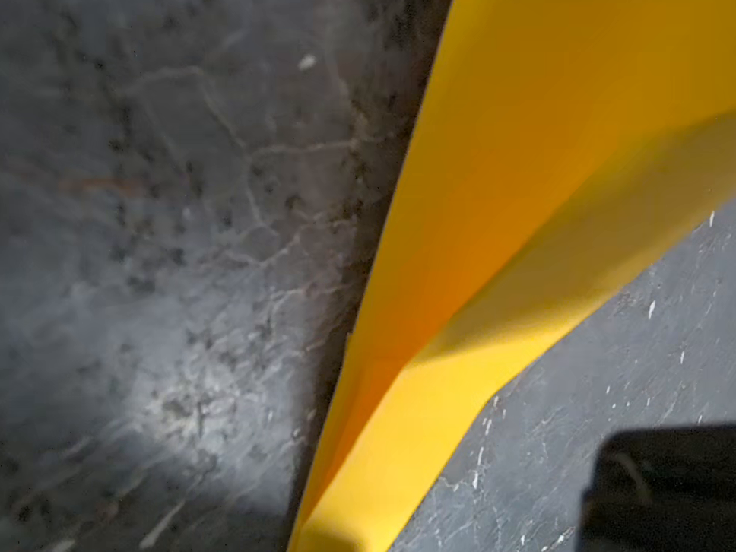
Range to the spot at pixel column 103, row 427?
Answer: 0.06 m
Judging from the image, how far is the spot at pixel column 664, row 337 from the spot at pixel column 337, row 140?
Answer: 0.17 m
camera distance: the spot at pixel column 398, row 54 less than the spot at pixel column 692, row 360?
Answer: Yes
Given the spot at pixel column 189, row 448 and the spot at pixel column 664, row 337, return the one farther from the camera.
Answer: The spot at pixel column 664, row 337
how far apart the spot at pixel column 189, row 448 and the spot at pixel column 398, row 54
Answer: 0.06 m
How much is the distance from the spot at pixel column 692, row 360 to the spot at pixel column 153, row 549?
Answer: 0.24 m
